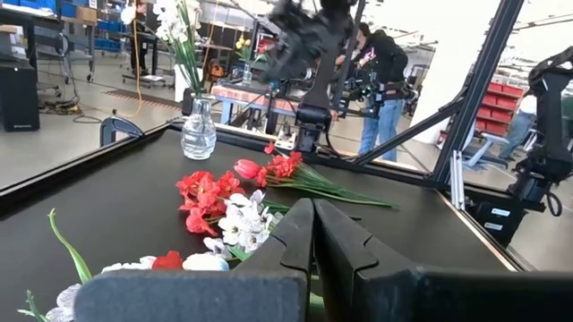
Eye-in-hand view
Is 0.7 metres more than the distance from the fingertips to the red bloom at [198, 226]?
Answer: Yes
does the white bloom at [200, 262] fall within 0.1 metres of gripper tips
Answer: No
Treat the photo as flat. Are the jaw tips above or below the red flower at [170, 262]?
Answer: Above
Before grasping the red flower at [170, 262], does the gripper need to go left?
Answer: Yes
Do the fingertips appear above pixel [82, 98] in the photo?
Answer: No
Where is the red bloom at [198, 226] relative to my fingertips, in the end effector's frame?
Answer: 0.130 metres to the left, 0.153 metres down and 0.233 metres forward
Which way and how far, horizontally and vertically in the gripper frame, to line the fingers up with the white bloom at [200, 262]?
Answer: 0.099 metres to the left and 0.136 metres down
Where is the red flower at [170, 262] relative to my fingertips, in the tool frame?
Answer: 0.127 metres to the left, 0.133 metres down and 0.137 metres forward
